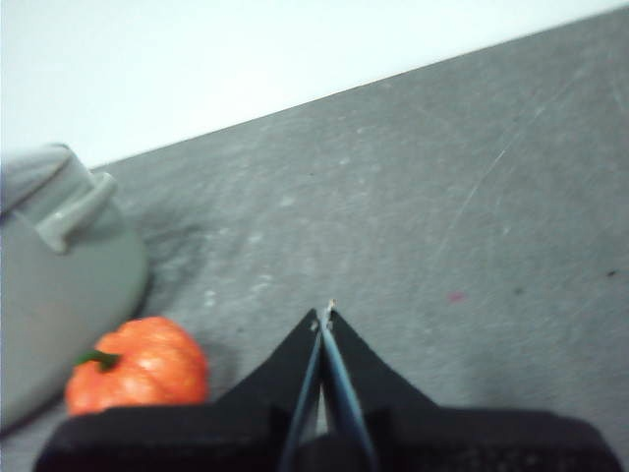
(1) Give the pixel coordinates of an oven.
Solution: Not in frame
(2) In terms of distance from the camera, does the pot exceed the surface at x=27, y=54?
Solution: No
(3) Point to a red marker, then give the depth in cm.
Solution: Not found
